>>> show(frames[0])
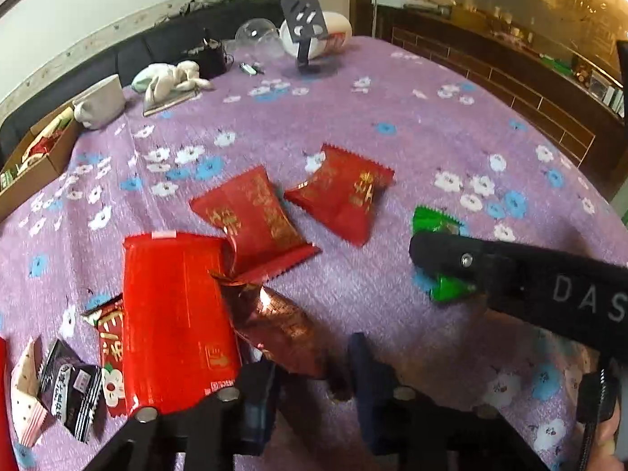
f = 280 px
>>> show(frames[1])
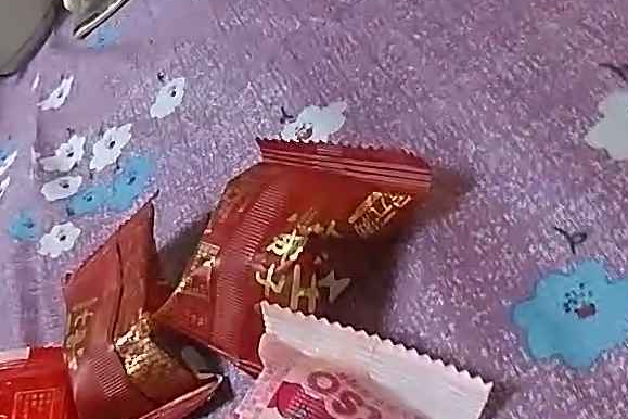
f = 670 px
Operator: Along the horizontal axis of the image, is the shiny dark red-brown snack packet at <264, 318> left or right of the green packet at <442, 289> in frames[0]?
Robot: Left.
